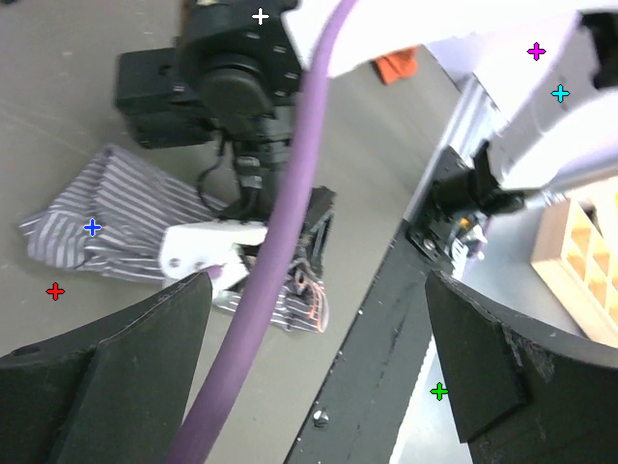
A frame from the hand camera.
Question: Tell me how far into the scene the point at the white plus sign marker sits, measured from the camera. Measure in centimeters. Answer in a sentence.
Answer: I'd say 16.6 cm.

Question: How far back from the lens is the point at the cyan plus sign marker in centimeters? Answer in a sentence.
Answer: I'd estimate 29.1 cm.

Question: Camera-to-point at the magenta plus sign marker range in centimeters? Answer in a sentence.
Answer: Its depth is about 63.6 cm.

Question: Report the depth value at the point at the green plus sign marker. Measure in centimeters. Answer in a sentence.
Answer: That's 47.1 cm.

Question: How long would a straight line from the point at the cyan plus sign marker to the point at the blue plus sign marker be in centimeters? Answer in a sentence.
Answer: That's roughly 38.4 cm.

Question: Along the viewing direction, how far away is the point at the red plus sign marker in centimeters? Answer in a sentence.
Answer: Its depth is about 27.6 cm.

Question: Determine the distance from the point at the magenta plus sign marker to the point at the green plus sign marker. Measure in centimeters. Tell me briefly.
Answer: approx 57.8 cm

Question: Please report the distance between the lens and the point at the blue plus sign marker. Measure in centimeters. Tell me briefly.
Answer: Somewhere near 29.9 cm.

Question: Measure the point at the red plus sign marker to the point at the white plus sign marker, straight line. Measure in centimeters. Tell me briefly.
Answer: Just about 24.4 cm.

